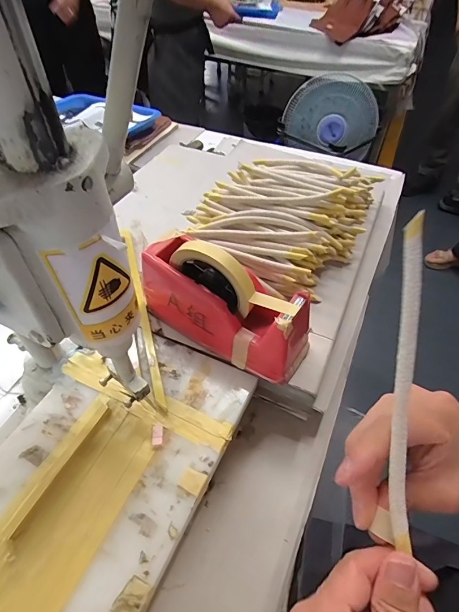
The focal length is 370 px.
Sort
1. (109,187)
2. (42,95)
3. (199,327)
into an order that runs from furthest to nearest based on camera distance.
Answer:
(199,327) → (109,187) → (42,95)

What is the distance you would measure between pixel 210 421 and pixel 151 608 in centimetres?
16.8

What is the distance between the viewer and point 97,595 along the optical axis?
28.8 cm

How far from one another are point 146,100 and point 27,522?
4.330 feet

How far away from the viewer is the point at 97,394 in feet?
1.305

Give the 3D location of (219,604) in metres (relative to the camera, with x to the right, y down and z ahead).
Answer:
(-0.010, 0.273, 0.335)

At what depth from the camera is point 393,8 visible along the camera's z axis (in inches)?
60.95

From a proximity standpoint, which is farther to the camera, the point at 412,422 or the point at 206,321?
the point at 206,321

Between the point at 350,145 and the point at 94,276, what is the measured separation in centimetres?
156.4

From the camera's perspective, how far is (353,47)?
149.6 centimetres

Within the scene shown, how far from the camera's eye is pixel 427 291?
158.7 centimetres

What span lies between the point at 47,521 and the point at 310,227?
0.428 metres

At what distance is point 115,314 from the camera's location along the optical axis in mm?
258

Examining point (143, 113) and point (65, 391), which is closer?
point (65, 391)

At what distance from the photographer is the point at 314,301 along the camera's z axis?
48.4cm

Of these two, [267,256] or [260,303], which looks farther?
[267,256]

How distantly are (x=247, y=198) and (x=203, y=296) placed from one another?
0.682 feet

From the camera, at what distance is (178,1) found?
109.4 centimetres

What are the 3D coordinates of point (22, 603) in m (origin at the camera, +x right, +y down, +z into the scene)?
(-0.162, 0.232, 0.286)

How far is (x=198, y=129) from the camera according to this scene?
3.025 ft

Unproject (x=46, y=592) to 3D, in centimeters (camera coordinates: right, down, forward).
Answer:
(-14.6, 22.8, 29.2)

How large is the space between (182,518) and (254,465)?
4.29 inches

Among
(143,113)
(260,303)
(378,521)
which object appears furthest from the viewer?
(143,113)
